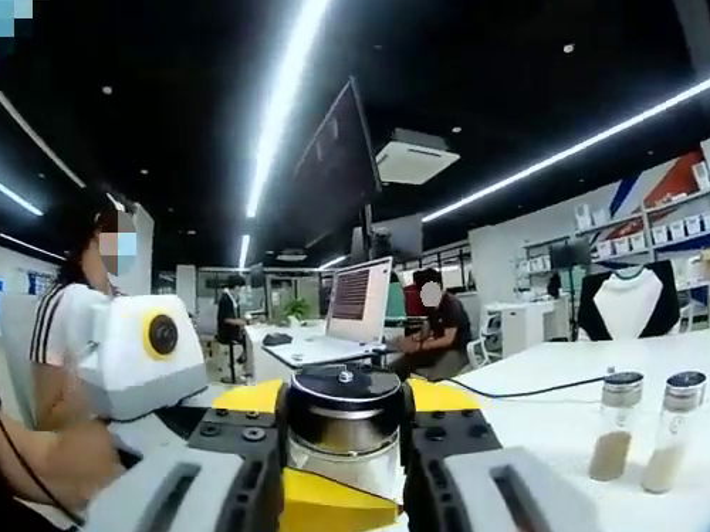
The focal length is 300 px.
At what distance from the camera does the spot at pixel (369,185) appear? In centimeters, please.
That's 71.9 centimeters.

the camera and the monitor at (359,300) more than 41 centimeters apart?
yes

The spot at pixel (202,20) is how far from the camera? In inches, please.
Approximately 51.9 inches.

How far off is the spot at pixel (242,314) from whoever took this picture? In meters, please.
3.845 meters.

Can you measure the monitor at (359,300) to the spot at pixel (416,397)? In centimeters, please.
Approximately 83.5 centimeters.

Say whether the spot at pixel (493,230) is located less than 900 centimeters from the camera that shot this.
yes

